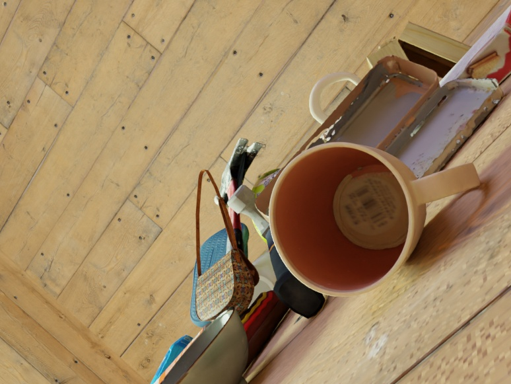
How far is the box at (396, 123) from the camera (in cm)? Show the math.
Opposite edges: (308, 98), (482, 122)
Real size across the line of sight ≈ 16.8 cm
Apparent size = √((482 − 308)² + (122 − 98)²) = 176 px
Focal length ≈ 610 px
Depth = focal length × real size / apparent size = 610 × 16.8 / 176 = 58.2 cm
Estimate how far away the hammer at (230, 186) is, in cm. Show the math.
Opposite edges: (260, 142), (255, 283)
Real size across the line of sight ≈ 19.8 cm
Apparent size = √((260 − 255)² + (283 − 142)²) = 141 px
Depth = focal length × real size / apparent size = 610 × 19.8 / 141 = 85.7 cm
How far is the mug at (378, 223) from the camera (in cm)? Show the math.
Opposite edges: (273, 185), (479, 185)
Real size across the line of sight ≈ 12.5 cm
Apparent size = 479 − 273 = 206 px
Depth = focal length × real size / apparent size = 610 × 12.5 / 206 = 37.0 cm
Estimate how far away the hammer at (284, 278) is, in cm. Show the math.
Opposite edges: (229, 187), (315, 315)
Real size across the line of sight ≈ 16.8 cm
Apparent size = √((315 − 229)² + (315 − 187)²) = 154 px
Depth = focal length × real size / apparent size = 610 × 16.8 / 154 = 66.5 cm
